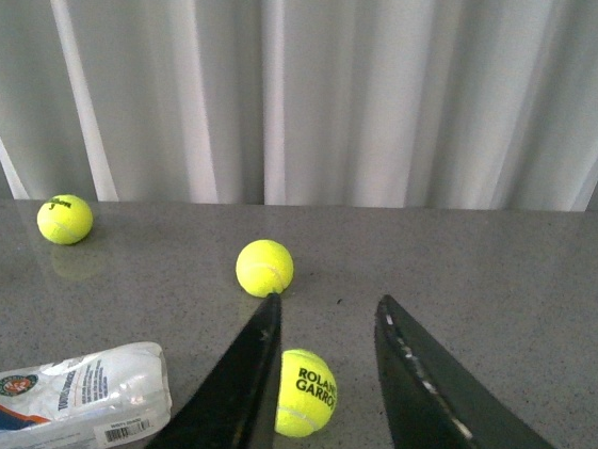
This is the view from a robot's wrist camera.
The ball located at (307, 399) sits 26.3cm from the gripper's fingertips.
